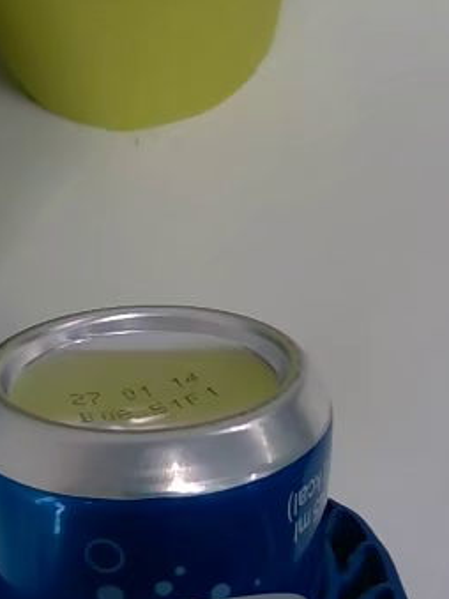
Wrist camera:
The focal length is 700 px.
The surface at x=276, y=71 is at a depth of 346 mm.
The depth at the surface at x=442, y=251 is 311 mm.
Between the surface at x=400, y=490 and the surface at x=186, y=202, the object deeper in the scene is the surface at x=186, y=202.
The distance from the camera to the surface at x=22, y=304 is 314 mm.
Looking through the camera, the surface at x=214, y=292 is about 311 mm away.
